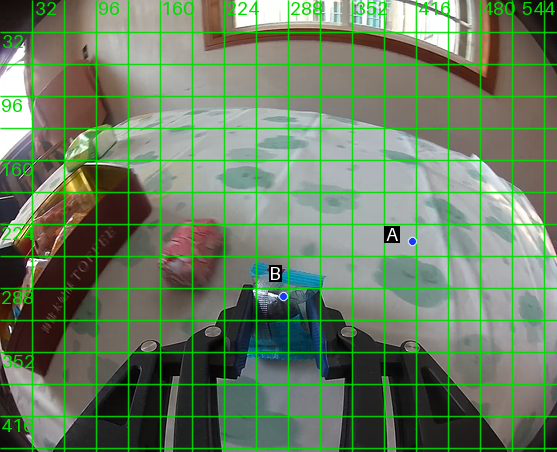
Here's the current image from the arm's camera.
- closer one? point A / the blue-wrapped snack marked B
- The blue-wrapped snack marked B.
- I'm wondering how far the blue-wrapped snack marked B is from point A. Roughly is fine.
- About 13 centimetres.
